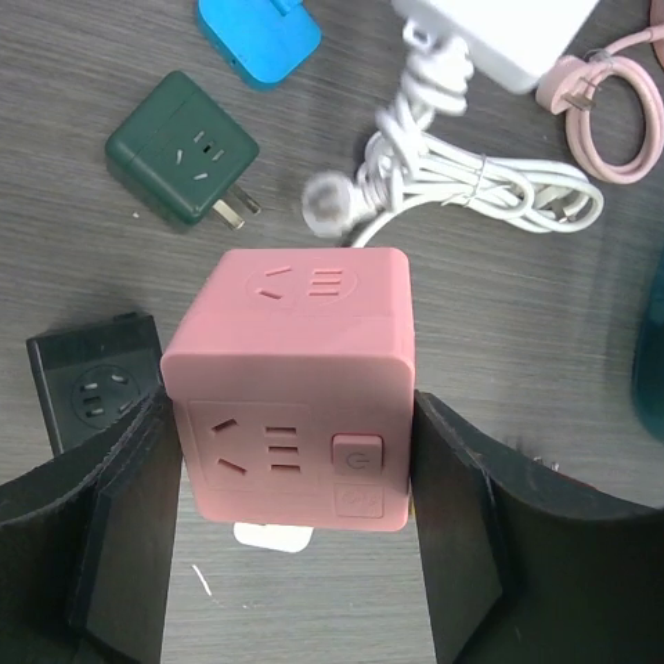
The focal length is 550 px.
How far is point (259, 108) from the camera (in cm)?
33.3
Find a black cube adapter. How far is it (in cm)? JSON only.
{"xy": [94, 370], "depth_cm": 25.6}
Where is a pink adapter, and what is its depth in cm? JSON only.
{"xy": [288, 365], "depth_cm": 12.1}
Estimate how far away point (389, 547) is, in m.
0.382
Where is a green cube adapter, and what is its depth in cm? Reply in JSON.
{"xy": [180, 152], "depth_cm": 26.5}
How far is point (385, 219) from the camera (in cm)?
34.5
